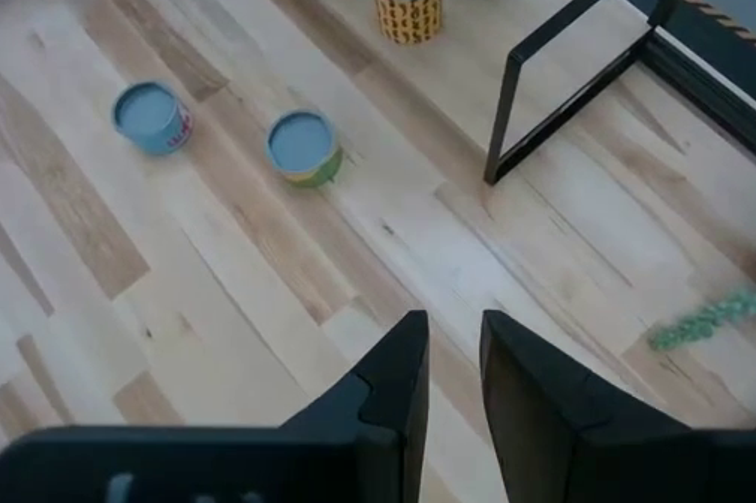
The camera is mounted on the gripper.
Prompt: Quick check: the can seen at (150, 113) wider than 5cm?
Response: Yep.

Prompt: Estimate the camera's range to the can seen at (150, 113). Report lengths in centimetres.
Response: About 46.9cm.

